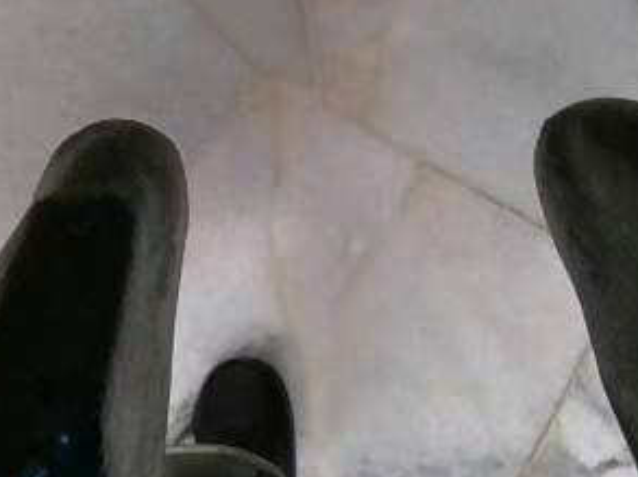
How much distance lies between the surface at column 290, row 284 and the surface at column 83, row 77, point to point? 21.9 cm
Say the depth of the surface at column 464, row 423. 65.3 cm
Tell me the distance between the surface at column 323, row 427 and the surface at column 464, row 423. 10.0 cm
